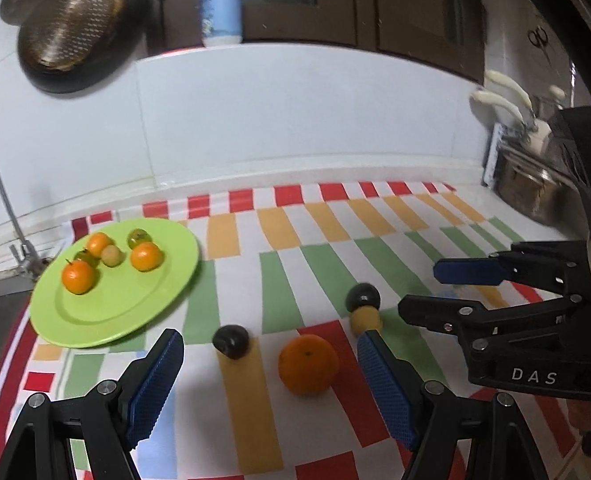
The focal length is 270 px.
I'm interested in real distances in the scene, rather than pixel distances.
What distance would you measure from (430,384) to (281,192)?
0.377m

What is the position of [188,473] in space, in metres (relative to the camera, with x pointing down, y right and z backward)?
(0.142, -0.062, -0.110)

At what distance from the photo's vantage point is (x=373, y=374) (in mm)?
94

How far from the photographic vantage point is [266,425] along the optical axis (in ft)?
0.478

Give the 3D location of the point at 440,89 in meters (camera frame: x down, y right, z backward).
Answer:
(-0.300, 0.291, -0.423)

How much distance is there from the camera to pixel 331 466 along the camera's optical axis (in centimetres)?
12.2

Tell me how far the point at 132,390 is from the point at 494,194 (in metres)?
0.725

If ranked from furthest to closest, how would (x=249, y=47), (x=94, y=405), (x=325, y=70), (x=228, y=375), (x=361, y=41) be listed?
(x=361, y=41) → (x=325, y=70) → (x=249, y=47) → (x=228, y=375) → (x=94, y=405)

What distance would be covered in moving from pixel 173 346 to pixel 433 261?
0.298 m

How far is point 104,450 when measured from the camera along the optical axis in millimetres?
38

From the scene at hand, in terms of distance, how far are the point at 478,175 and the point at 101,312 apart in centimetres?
76.5

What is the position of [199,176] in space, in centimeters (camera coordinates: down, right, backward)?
(-10.1, -14.7, -39.6)

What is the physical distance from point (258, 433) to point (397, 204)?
1.278 feet

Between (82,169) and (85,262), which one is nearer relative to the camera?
(85,262)

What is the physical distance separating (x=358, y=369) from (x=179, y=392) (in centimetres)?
13.4

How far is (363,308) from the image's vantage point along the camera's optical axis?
0.209 metres

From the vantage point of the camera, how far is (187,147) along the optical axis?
0.367 meters

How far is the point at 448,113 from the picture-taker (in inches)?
17.92

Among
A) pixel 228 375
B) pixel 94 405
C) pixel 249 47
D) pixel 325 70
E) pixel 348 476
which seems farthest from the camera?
pixel 325 70

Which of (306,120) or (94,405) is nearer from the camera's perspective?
(94,405)

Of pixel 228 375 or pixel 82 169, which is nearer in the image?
pixel 228 375

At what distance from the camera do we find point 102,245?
0.279 meters

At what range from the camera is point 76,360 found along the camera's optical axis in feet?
0.542
